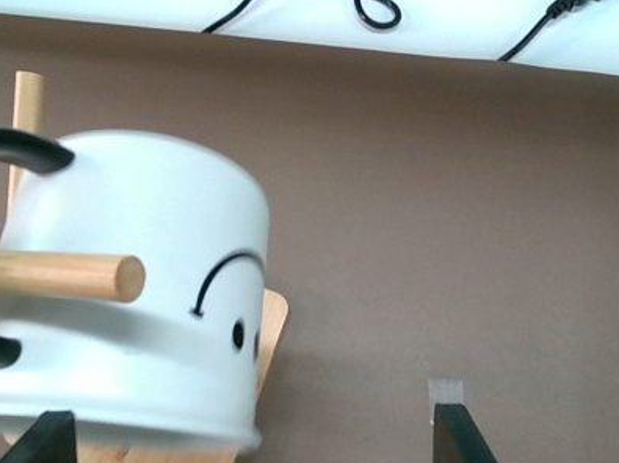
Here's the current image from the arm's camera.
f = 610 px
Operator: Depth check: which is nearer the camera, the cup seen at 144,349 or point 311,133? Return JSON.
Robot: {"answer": "cup seen at 144,349"}
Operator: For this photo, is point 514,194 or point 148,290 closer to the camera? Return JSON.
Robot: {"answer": "point 148,290"}
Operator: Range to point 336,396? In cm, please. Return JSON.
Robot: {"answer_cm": 43.4}
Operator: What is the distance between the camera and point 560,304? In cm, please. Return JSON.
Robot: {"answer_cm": 45.0}
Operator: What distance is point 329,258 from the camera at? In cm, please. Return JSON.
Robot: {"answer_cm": 46.4}
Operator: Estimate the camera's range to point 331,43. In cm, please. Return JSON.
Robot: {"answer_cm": 53.1}
